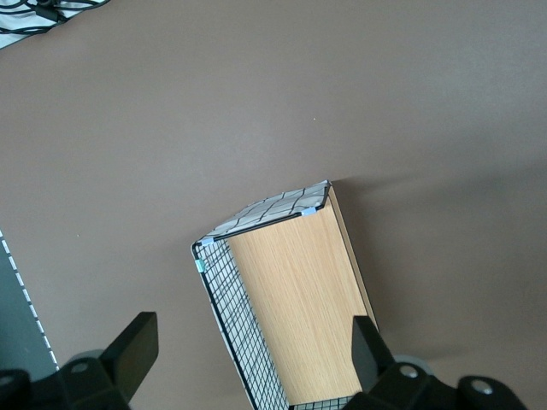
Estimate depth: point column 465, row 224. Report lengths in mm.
around 548 millimeters
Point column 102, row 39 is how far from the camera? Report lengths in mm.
around 605 millimeters
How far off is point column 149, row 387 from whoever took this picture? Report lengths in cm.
around 70.4 centimeters
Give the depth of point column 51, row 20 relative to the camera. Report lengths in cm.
around 59.4 centimeters
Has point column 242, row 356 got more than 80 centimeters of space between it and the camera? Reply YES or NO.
NO
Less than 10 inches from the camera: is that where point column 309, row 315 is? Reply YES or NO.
NO
